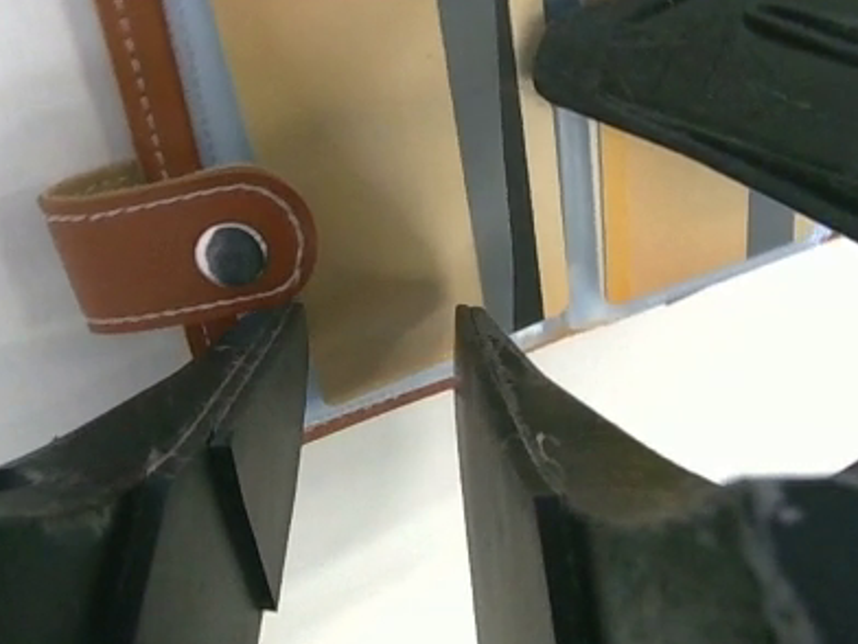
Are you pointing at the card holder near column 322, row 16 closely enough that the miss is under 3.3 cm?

No

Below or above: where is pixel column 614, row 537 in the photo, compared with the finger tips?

Below

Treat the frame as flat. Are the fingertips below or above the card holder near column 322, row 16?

Below

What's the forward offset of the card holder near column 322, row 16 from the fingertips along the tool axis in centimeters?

2.8 cm

